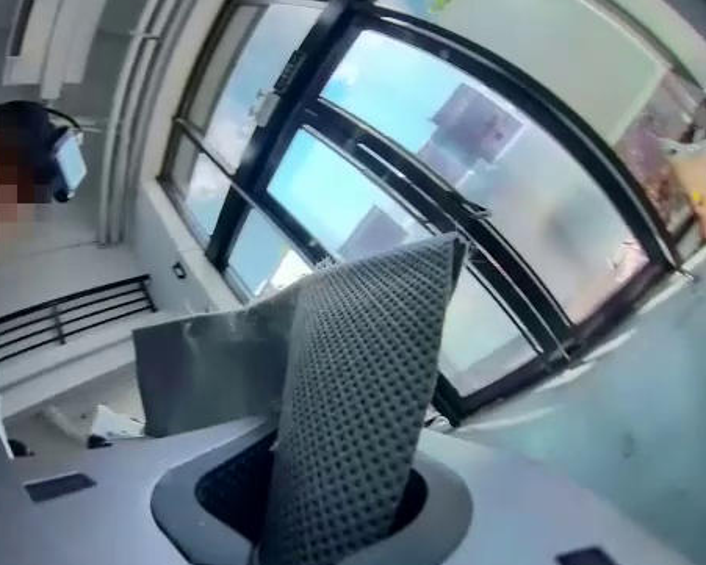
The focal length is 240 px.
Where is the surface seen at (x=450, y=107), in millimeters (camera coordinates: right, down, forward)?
(548, -946, 1101)

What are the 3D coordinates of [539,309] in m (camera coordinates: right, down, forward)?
(1.009, 0.131, 1.124)

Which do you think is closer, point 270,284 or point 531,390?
point 531,390

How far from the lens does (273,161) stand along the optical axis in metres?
1.67

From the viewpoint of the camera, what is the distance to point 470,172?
1154mm

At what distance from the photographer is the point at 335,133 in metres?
1.40

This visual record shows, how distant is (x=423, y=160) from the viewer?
1240mm

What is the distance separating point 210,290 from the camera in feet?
6.30

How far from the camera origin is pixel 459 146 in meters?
1.14

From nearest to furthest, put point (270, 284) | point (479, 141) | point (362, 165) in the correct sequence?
point (479, 141) → point (362, 165) → point (270, 284)

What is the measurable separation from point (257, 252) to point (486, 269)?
5.655ft

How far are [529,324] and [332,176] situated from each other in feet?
4.83

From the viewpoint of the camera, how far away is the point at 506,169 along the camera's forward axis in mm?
1070

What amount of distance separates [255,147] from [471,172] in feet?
5.03

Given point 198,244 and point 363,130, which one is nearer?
point 363,130

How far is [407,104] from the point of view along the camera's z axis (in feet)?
3.89

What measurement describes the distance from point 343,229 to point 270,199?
2.313 ft
